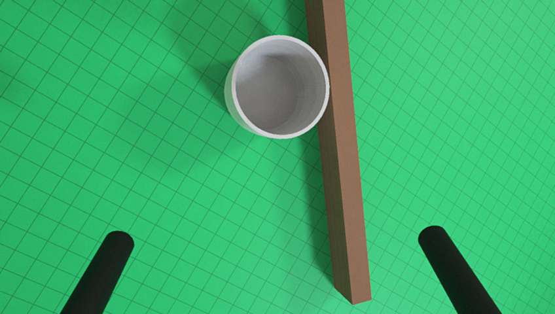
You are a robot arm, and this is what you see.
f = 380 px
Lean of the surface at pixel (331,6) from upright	90 degrees
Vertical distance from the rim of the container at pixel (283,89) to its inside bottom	3.2cm
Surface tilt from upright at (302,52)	1 degree
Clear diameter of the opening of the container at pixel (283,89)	4.1cm
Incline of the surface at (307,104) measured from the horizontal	86 degrees
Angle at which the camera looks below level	73 degrees
